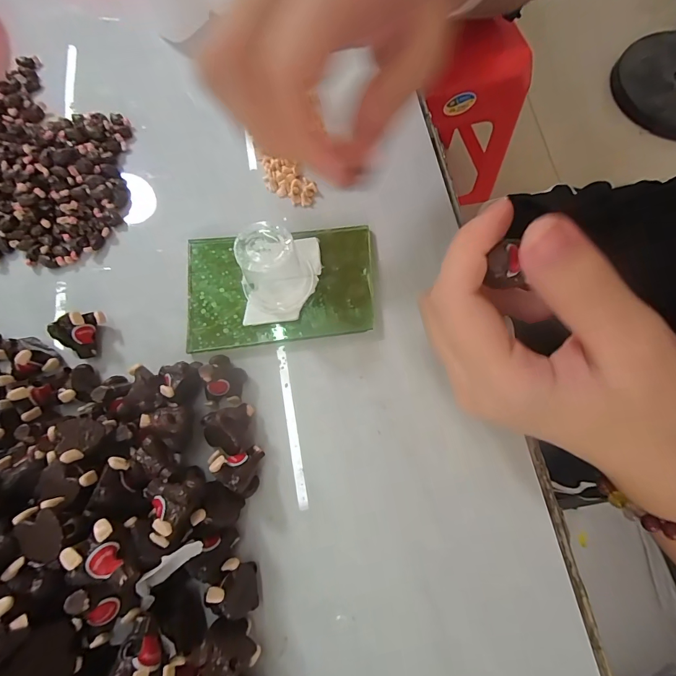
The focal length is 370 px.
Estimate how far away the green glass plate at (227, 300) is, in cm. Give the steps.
Edges: (188, 296), (373, 282)
Actual span ≈ 10.4 cm
Span in pixels = sqrt((373 - 188)^2 + (296 - 282)^2) = 186 px
Depth = focal length * actual span / span in pixels = 370 * 10.4 / 186 = 20.7 cm
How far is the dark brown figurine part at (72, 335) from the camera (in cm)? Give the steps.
Edges: (46, 329), (100, 329)
Actual span ≈ 2.8 cm
Span in pixels = 100 - 46 = 54 px
Depth = focal length * actual span / span in pixels = 370 * 2.8 / 54 = 19.2 cm
